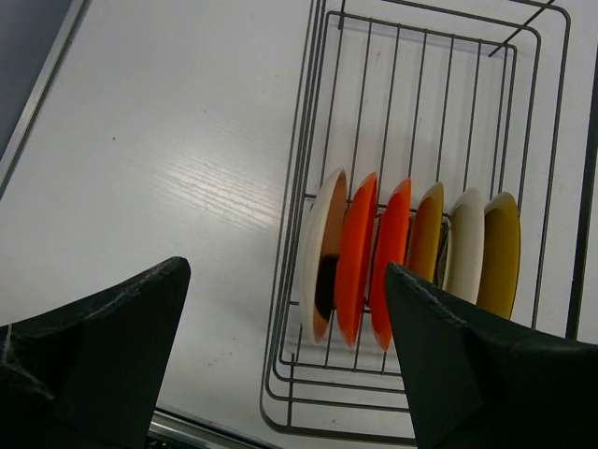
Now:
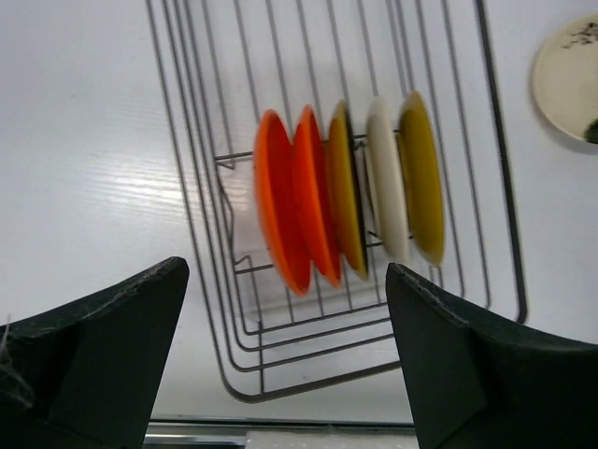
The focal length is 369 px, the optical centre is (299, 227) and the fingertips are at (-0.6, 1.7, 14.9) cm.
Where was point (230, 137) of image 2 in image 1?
[322, 180]
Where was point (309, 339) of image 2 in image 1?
[336, 387]
